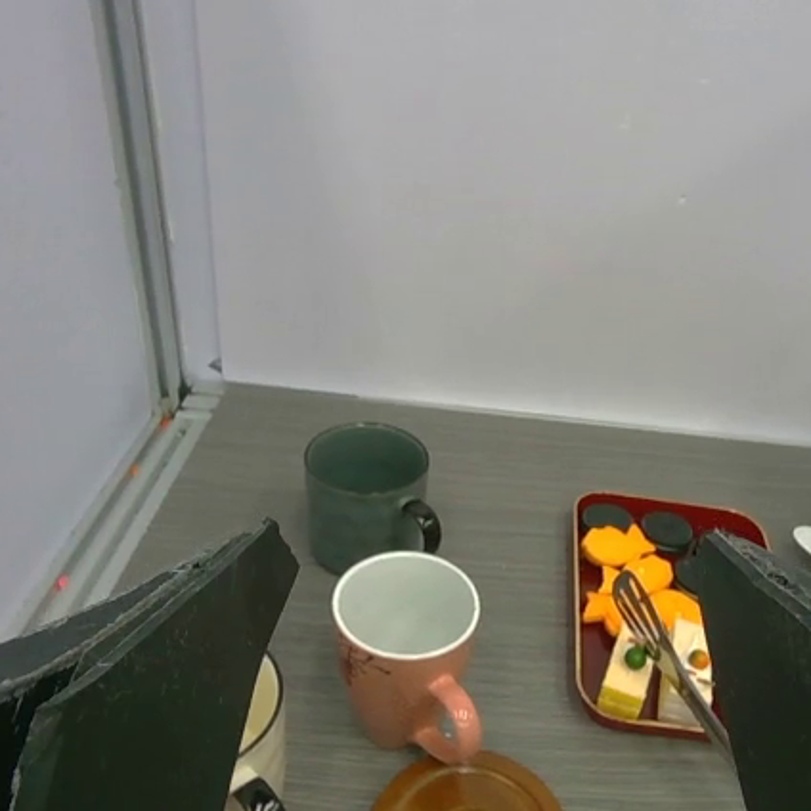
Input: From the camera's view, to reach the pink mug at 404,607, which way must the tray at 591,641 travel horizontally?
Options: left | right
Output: left
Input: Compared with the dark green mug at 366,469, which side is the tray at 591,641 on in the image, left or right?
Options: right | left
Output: right
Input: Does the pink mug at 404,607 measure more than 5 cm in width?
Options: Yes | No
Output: Yes
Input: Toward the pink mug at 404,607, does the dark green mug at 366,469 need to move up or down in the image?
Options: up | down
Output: down
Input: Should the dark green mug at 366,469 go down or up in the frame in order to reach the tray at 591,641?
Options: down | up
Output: down
